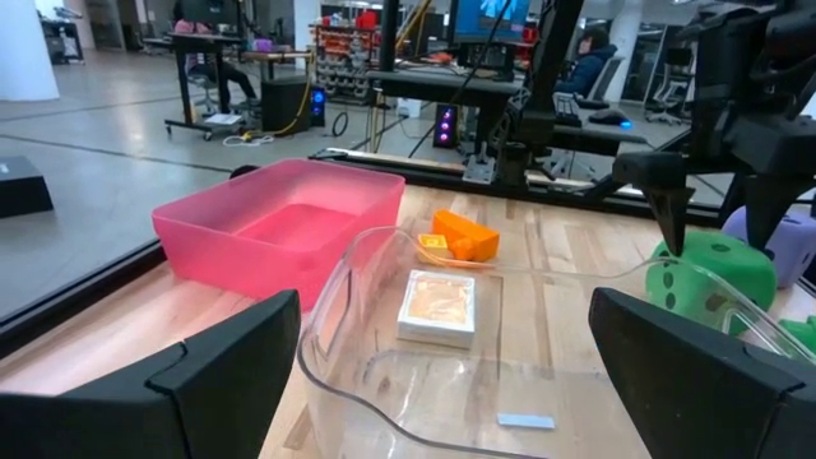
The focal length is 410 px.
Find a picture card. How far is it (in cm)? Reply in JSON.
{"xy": [437, 306], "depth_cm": 37.2}
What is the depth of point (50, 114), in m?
4.255
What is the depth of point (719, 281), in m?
0.335
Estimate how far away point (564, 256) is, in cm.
54.0
